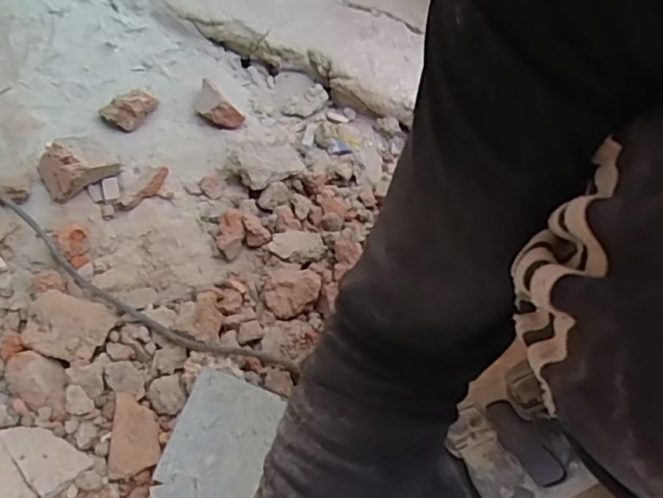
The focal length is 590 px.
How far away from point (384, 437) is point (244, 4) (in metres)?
0.67

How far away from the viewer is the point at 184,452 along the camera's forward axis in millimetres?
472

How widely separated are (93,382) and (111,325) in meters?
0.06

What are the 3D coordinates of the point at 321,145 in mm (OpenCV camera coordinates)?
(-14, -131, 753)

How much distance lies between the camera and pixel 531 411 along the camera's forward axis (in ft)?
1.50

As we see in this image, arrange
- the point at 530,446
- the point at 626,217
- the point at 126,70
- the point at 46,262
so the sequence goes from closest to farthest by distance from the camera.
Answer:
the point at 626,217
the point at 530,446
the point at 46,262
the point at 126,70

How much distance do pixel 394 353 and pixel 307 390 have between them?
50mm

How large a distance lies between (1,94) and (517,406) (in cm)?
67.3

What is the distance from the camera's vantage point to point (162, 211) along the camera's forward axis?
650 millimetres

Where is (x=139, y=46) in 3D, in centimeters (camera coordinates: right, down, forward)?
(-26.1, -27.6, 77.9)

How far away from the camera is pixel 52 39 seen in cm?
76.3

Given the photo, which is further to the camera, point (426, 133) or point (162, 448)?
point (162, 448)

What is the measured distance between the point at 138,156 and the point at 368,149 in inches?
11.32

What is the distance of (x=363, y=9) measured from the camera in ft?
2.73

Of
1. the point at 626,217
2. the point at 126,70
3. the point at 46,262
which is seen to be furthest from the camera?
the point at 126,70

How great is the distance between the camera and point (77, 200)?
2.088ft

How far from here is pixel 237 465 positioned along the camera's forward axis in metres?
0.47

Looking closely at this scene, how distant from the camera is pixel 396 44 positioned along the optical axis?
31.45 inches

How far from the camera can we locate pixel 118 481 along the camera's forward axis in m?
0.46

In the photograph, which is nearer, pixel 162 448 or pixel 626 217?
pixel 626 217

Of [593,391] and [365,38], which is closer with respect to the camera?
[593,391]

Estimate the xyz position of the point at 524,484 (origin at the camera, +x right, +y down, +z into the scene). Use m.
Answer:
(0.135, 0.167, 0.435)

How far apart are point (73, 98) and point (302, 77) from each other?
0.983 ft
